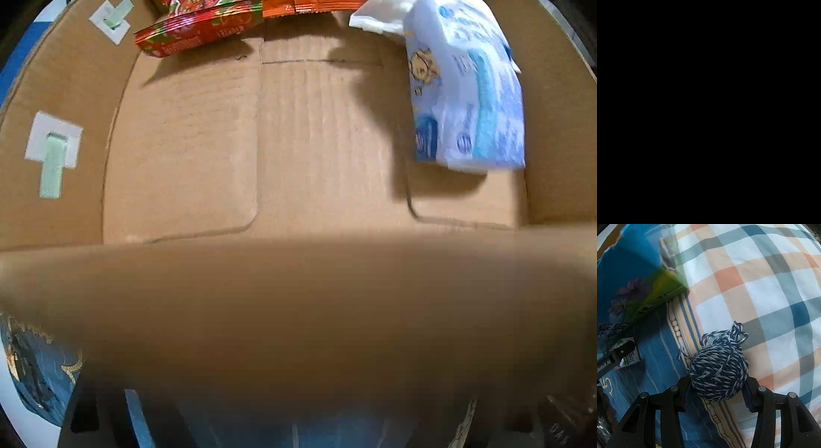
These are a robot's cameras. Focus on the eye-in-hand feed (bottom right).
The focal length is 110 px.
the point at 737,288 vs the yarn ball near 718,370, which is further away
The point at 737,288
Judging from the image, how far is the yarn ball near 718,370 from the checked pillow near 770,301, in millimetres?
104 mm
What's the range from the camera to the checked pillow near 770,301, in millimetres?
112 mm
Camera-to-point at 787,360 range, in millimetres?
108 mm
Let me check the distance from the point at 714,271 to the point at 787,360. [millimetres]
152 mm
